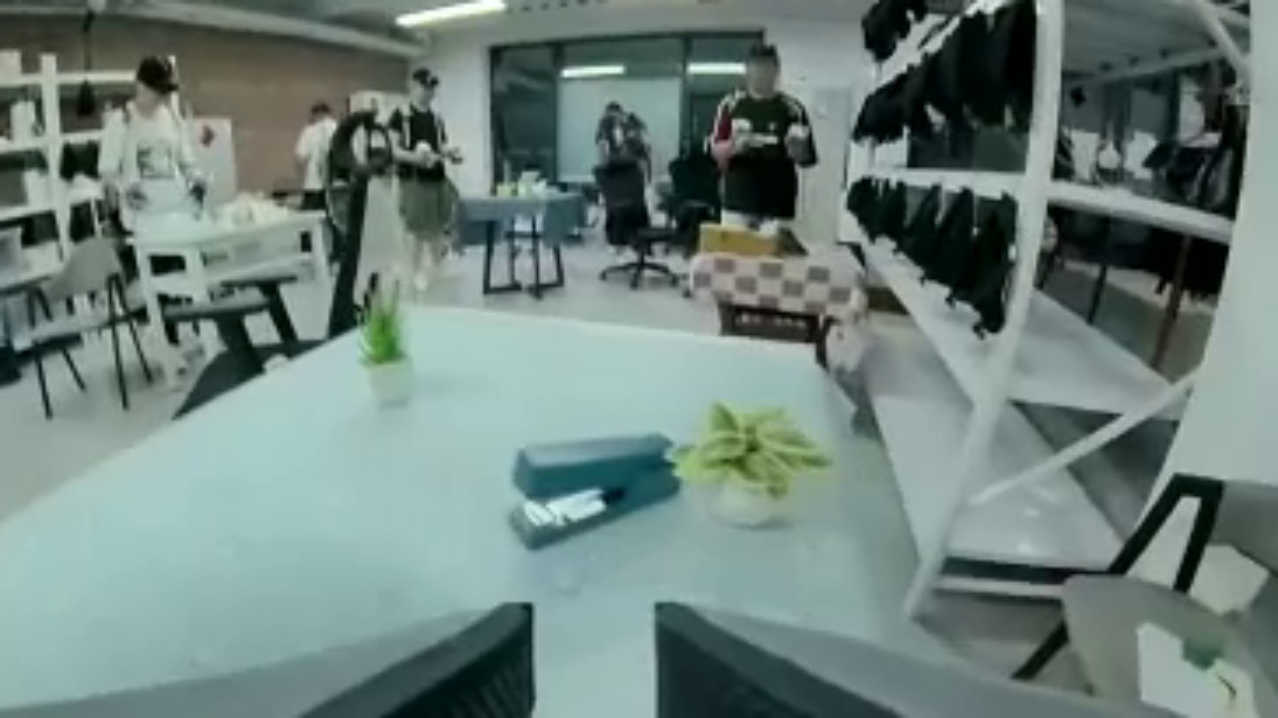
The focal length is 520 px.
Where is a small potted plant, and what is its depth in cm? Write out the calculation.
Position in the image: (747, 453)
Edge pixels: (708, 421), (785, 498)
Size in pixels = √((785 - 708)² + (498 - 421)²) = 109 px
True size ≈ 7.0 cm
Depth = focal length · true size / size in pixels = 520 · 7.0 / 109 = 33.4 cm
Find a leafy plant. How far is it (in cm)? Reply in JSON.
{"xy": [383, 309], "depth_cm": 50.7}
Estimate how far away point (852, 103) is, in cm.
479.3
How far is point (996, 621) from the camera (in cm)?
104.2
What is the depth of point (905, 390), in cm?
202.9
